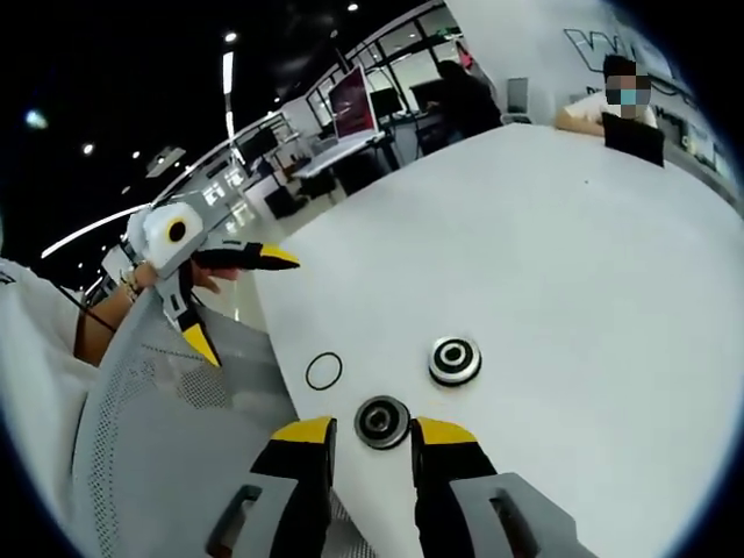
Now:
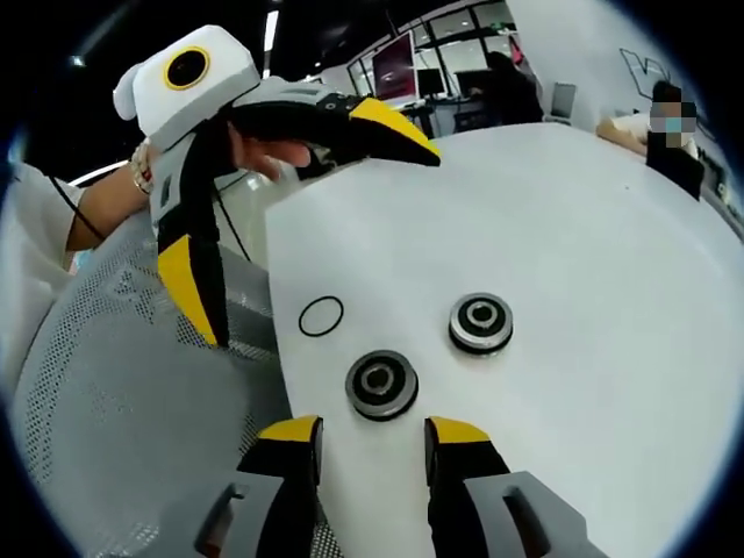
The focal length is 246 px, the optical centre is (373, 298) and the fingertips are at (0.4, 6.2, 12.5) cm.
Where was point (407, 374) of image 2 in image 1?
[400, 413]
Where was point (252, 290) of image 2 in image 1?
[255, 350]
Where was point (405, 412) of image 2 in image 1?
[403, 440]
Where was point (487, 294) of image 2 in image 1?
[456, 336]
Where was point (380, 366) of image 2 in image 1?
[379, 409]
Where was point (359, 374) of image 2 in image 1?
[363, 418]
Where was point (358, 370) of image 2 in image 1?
[362, 414]
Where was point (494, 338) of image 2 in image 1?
[465, 372]
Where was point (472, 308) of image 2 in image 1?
[444, 351]
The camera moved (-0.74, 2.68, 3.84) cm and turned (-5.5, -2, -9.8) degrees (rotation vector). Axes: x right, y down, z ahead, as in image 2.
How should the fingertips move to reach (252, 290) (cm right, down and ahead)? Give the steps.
Same point in image 1: (255, 350)
Lens distortion: too large to triangulate
Depth ≈ 26.8 cm
Right of the camera ≈ -14.4 cm
Down from the camera ≈ -1.0 cm
Offset = (right, down, depth) - fingertips = (-14.4, -1.0, 26.8) - (0.4, 6.2, 12.5) = (-14.8, -7.2, 14.3) cm
Between the fingers? no
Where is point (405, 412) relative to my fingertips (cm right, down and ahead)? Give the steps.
Same point in image 1: (403, 440)
Lens distortion: too large to triangulate
Depth ≈ 13.5 cm
Right of the camera ≈ 1.9 cm
Down from the camera ≈ 6.8 cm
Offset = (right, down, depth) - fingertips = (1.9, 6.8, 13.5) - (0.4, 6.2, 12.5) = (1.5, 0.6, 1.0) cm
Between the fingers? maybe
